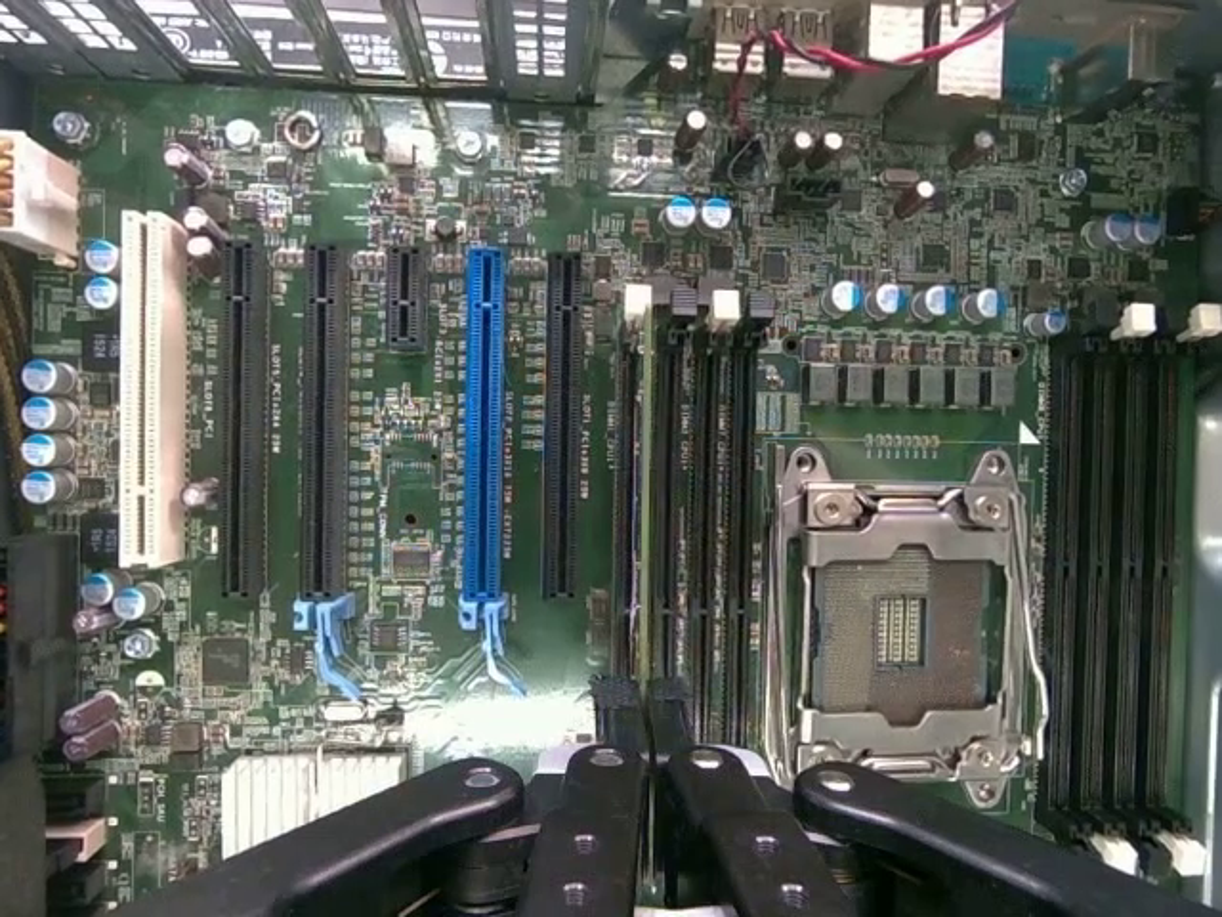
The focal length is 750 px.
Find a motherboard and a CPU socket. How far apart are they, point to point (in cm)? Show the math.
Motherboard: pixel (464, 415), depth ≈ 19.9 cm
CPU socket: pixel (902, 663), depth ≈ 21.0 cm
Difference in the image plane ≈ 13.8 cm
Depth difference = 21.0 − 19.9 = 1.1 cm
Total distance = √(difference in the image plane² + depth difference²) = √(13.8² + 1.1²) = 13.8 cm
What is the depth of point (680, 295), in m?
0.187
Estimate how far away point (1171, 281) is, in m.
0.218
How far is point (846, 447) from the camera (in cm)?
20.9
